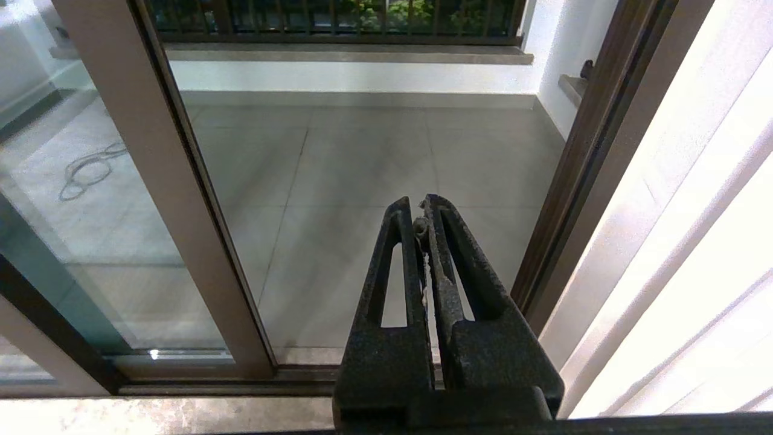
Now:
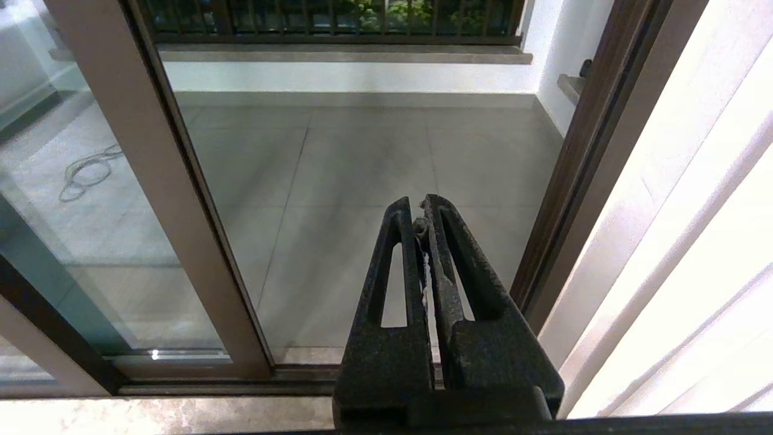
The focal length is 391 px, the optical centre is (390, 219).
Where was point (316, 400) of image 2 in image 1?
[316, 401]
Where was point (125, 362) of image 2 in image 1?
[125, 362]
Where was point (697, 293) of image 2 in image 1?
[699, 296]
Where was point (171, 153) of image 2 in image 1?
[172, 153]
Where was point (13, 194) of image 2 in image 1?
[13, 193]
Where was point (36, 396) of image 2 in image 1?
[35, 395]
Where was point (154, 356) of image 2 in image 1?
[154, 356]
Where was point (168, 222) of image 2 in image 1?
[169, 222]
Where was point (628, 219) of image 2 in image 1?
[631, 222]
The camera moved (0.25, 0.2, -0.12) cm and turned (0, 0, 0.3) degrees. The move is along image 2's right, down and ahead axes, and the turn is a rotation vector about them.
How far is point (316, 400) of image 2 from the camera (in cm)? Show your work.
In image 1: (316, 401)
Lens distortion: small
Without the rotation = (316, 401) rotated by (0, 0, -0.3) degrees = (317, 401)
Disparity in x = 317 − 316 = 1 px, too small to triangulate
Depth by eye ≈ 97.9 cm
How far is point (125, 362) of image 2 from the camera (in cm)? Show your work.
In image 1: (125, 362)
Lens distortion: small
Without the rotation = (125, 362) rotated by (0, 0, -0.3) degrees = (126, 363)
Disparity in x = 126 − 125 = 1 px, too small to triangulate
Depth by eye ≈ 101.5 cm
